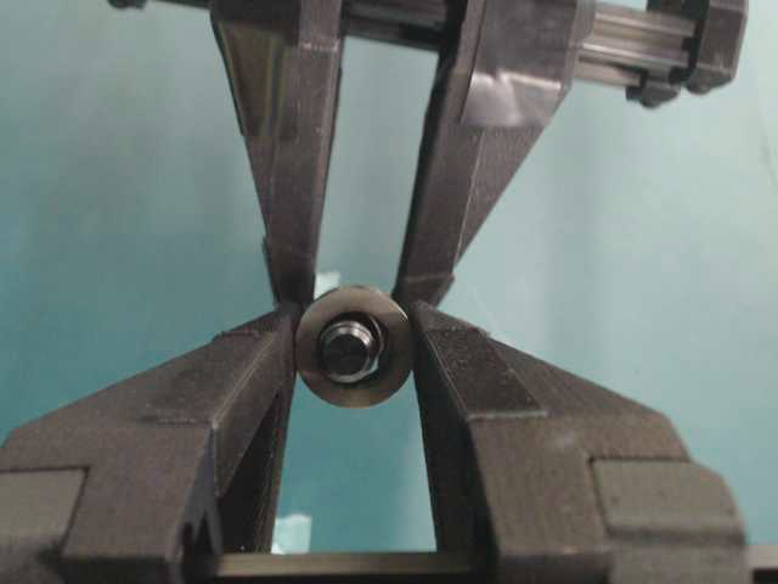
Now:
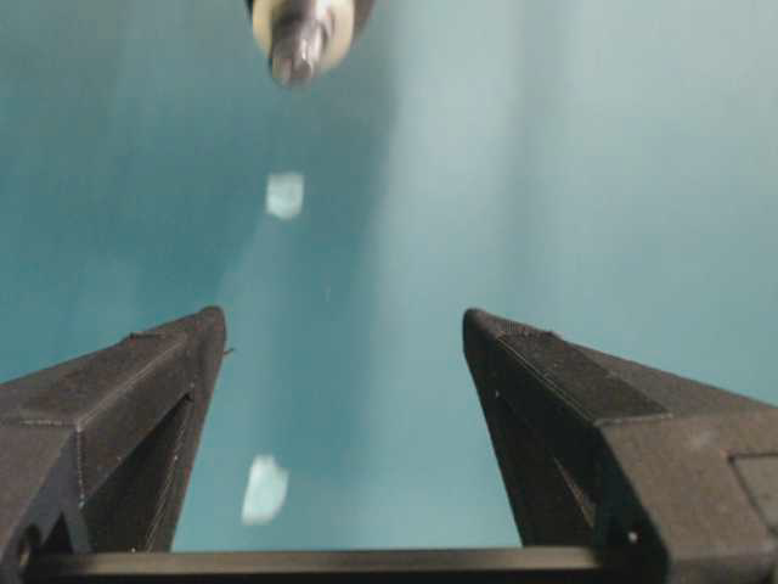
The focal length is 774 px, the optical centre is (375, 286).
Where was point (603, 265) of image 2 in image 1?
out of view
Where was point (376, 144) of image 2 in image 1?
[382, 482]
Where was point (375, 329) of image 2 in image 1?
out of view
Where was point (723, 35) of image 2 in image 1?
[772, 335]
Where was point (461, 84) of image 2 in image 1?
hidden
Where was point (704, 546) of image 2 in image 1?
on the gripper
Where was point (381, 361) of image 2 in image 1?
out of view
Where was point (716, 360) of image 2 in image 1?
out of view
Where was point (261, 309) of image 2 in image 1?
out of view
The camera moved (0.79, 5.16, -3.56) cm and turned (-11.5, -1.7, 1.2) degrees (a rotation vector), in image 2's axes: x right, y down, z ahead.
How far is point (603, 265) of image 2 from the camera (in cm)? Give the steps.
In image 1: out of view, so can't triangulate
Depth by eye ≈ 23.1 cm
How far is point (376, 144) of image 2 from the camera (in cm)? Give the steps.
In image 1: (382, 482)
Lens distortion: small
With the camera's turn undone = (382, 482) rotated by (11.5, 1.7, -1.2) degrees = (407, 322)
Shift in y = 322 − 144 = 178 px
Pixels from centre = 322 − 286 = 36 px
Depth = (focal length × move down − pixels from centre × move ahead) ÷ shift = (774 × 5.16 − 36 × (-3.56)) ÷ 178 = (3993.84 − (-128.16)) ÷ 178 = 4122 ÷ 178 = 23.2 cm
